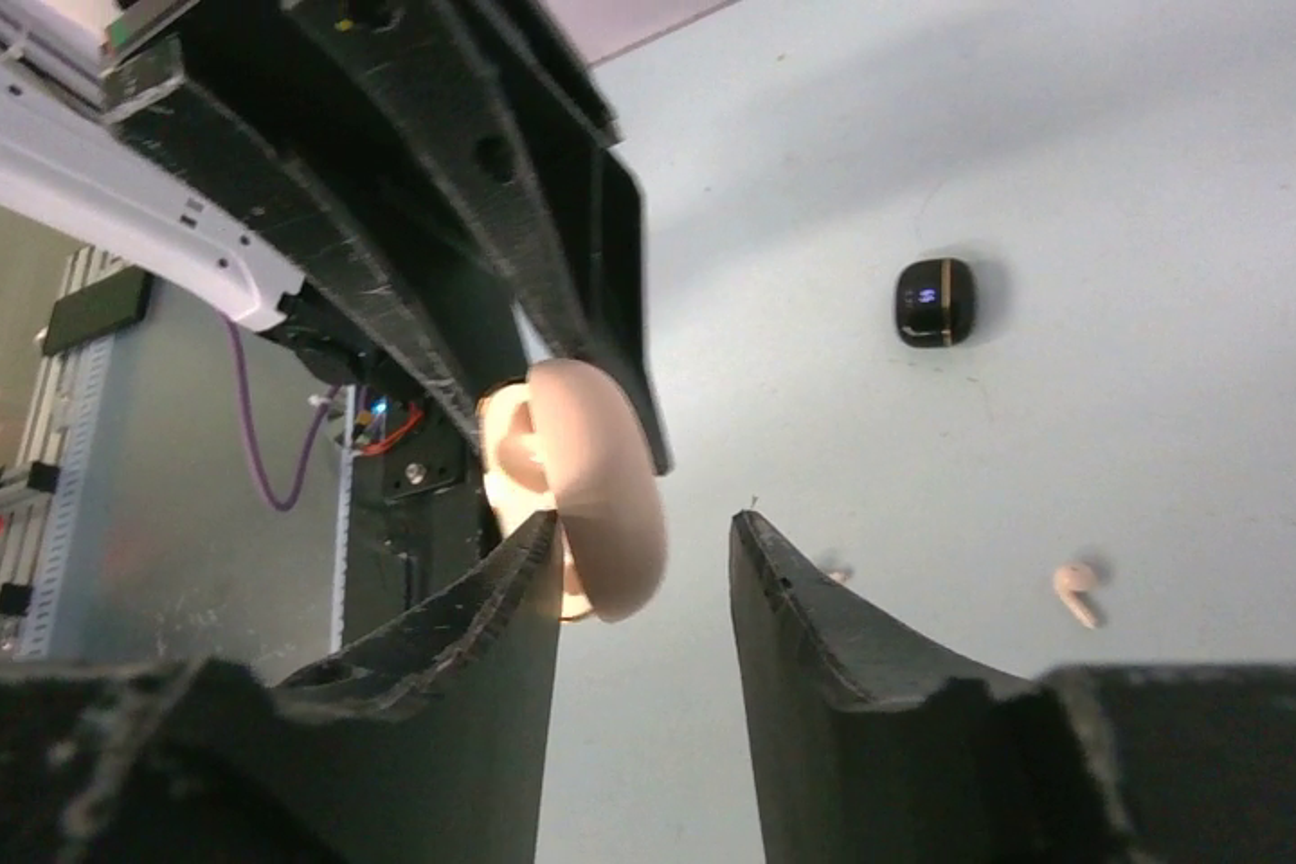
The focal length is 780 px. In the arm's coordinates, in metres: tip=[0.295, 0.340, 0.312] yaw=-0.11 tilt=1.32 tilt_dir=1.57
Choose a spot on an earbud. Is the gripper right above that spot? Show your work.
Earbud: at (1075, 580)
Where the gripper would land: (655, 529)
Error right in the picture: about 0.105 m
Error up in the picture: about 0.043 m, ignoring height (the point only appears below the landing spot because of the viewpoint)
Picture right, in the arm's axes = (cos(yaw), sin(yaw)) = (cos(-0.11), sin(-0.11)) = (0.994, -0.110)
Picture up, in the arm's axes = (-sin(yaw), cos(yaw)) = (0.110, 0.994)
Move = error right * picture right + error up * picture up = 0.105 * (0.994, -0.110) + 0.043 * (0.110, 0.994) = (0.109, 0.031) m
Target = tip + move = (0.295, 0.340) + (0.109, 0.031) = (0.404, 0.371) m
Length of the move = sqrt(0.109^2 + 0.031^2) = 0.113 m
Lined up (within 0.02 m)? 0.113 >= 0.02, so no
